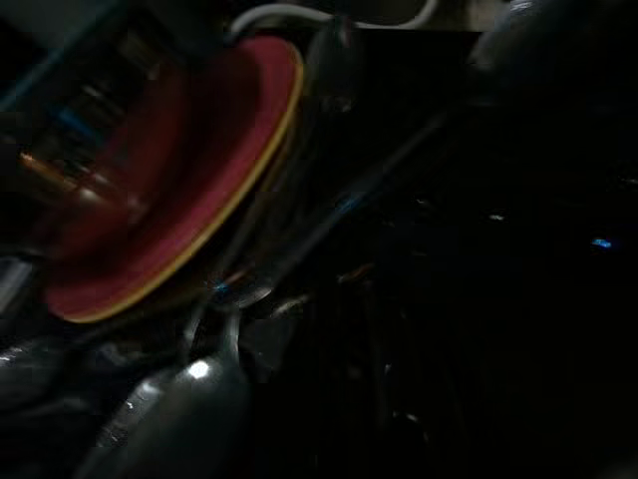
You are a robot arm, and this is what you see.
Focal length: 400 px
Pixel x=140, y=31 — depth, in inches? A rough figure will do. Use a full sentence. The z-distance from the camera to pixel x=140, y=31 is 8 in.
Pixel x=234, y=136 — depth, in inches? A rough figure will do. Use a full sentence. The z-distance from the camera to pixel x=234, y=136 is 9 in.
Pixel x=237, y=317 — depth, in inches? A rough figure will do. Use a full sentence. The z-distance from the camera to pixel x=237, y=317 is 4 in.
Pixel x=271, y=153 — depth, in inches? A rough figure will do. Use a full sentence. The z-distance from the camera to pixel x=271, y=153 is 7 in.
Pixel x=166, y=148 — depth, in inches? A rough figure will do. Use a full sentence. The z-distance from the camera to pixel x=166, y=148 is 9 in.
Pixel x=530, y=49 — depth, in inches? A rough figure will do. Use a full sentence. The z-distance from the camera to pixel x=530, y=49 is 4 in.
